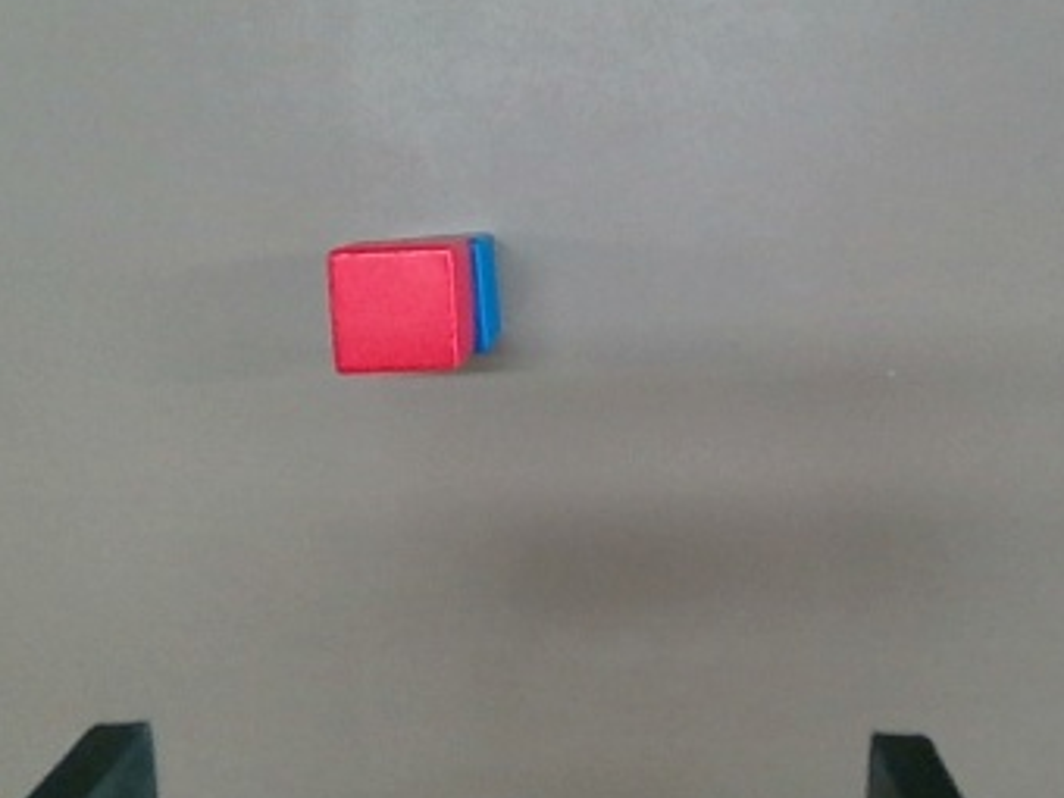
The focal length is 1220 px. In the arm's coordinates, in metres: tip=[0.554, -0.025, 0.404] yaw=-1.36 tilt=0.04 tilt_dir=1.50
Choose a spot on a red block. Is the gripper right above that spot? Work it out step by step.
Red block: at (402, 308)
Spot straight below the gripper: (602, 352)
Offset right in the picture ≈ -0.075 m
Offset up in the picture ≈ 0.031 m
Picture right, in the arm's axes = (cos(yaw), sin(yaw)) = (cos(-1.36), sin(-1.36)) = (0.209, -0.978)
Picture up, in the arm's axes = (-sin(yaw), cos(yaw)) = (0.978, 0.209)
Move = offset right · picture right + offset up · picture up = -0.075 · (0.209, -0.978) + 0.031 · (0.978, 0.209) = (0.015, 0.080) m
Target = tip + move = (0.554, -0.025) + (0.015, 0.080) = (0.569, 0.055) m
Length of the move = √(0.015² + 0.080²) = 0.081 m
Lined up (within 0.02 m)? 0.081 ≥ 0.02, so no
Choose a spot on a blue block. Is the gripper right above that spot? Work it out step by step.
Blue block: at (483, 292)
Spot straight below the gripper: (602, 352)
Offset right in the picture ≈ -0.050 m
Offset up in the picture ≈ 0.032 m
Picture right, in the arm's axes = (cos(yaw), sin(yaw)) = (cos(-1.36), sin(-1.36)) = (0.209, -0.978)
Picture up, in the arm's axes = (-sin(yaw), cos(yaw)) = (0.978, 0.209)
Move = offset right · picture right + offset up · picture up = -0.050 · (0.209, -0.978) + 0.032 · (0.978, 0.209) = (0.021, 0.056) m
Target = tip + move = (0.554, -0.025) + (0.021, 0.056) = (0.575, 0.031) m
Length of the move = √(0.021² + 0.056²) = 0.060 m
Lined up (within 0.02 m)? 0.060 ≥ 0.02, so no
